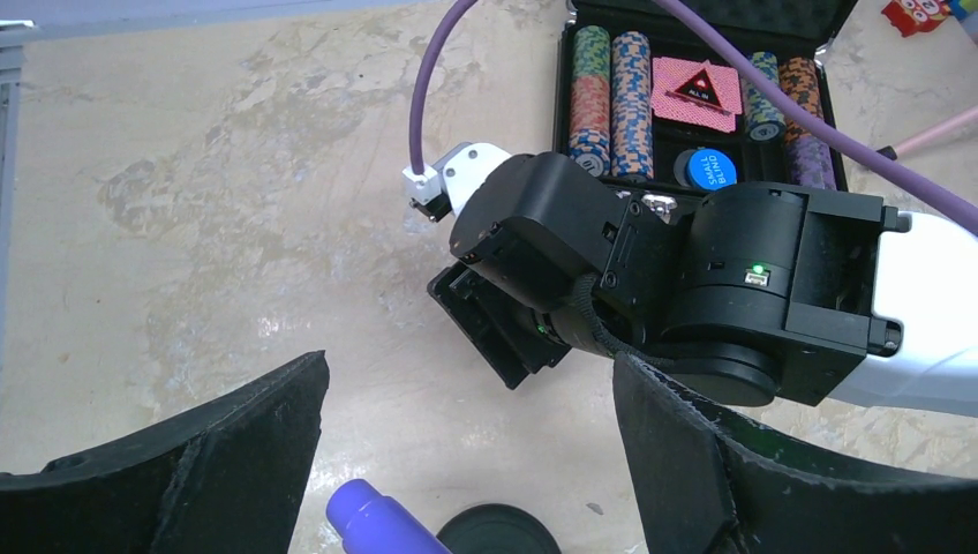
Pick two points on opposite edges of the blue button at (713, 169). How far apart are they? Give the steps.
Actual size ≈ 5.2 cm
Opposite edges: (686, 169), (735, 169)
Apparent size = 735 − 686 = 49 px
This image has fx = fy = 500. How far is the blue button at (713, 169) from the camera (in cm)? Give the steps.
Depth = focal length × actual size / apparent size = 500 × 5.2 / 49 = 53.1 cm
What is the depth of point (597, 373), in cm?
43.6
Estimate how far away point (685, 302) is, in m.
0.185
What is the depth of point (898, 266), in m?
0.163
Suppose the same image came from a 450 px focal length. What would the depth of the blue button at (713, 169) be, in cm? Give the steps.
Depth = focal length × actual size / apparent size = 450 × 5.2 / 49 = 47.8 cm
